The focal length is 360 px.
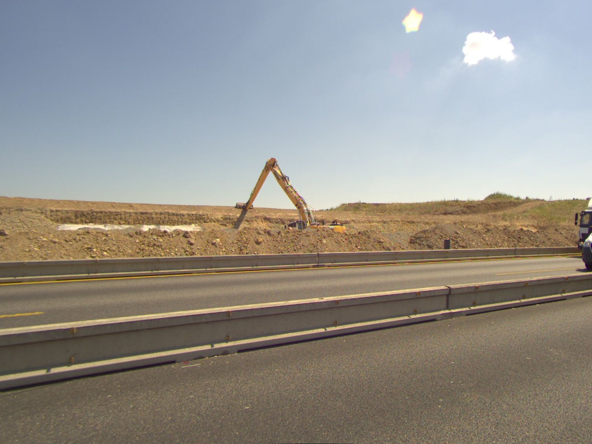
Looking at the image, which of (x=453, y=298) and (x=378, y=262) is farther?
(x=378, y=262)

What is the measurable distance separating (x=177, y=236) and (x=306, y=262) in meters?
7.25

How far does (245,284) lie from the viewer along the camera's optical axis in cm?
853

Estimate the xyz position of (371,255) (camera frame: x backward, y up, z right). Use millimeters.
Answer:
(-14240, -1263, 2997)

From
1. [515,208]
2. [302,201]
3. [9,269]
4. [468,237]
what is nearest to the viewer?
[9,269]

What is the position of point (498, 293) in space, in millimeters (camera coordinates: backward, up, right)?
(-6636, -1288, 3809)

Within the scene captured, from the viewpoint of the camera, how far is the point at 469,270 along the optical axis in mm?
11623

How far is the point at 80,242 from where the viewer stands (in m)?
15.0

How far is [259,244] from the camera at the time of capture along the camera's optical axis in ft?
59.7

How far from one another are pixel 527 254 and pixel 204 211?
30.9 metres

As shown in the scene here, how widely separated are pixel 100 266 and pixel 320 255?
6.87 metres

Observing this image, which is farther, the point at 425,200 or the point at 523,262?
the point at 425,200

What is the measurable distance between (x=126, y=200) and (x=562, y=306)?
38692 mm

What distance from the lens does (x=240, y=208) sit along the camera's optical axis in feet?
140

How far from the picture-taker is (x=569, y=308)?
6.30 metres

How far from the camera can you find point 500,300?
661 centimetres

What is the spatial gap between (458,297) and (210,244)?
13002 mm

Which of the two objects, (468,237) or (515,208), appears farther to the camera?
(515,208)

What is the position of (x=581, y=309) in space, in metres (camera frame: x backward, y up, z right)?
(-6.41, -1.55, 5.27)

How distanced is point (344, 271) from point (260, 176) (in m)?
29.3

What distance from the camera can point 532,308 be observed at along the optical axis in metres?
6.35

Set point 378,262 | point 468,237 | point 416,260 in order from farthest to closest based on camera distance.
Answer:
point 468,237 → point 416,260 → point 378,262

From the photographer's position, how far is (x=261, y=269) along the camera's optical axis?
11.1 meters
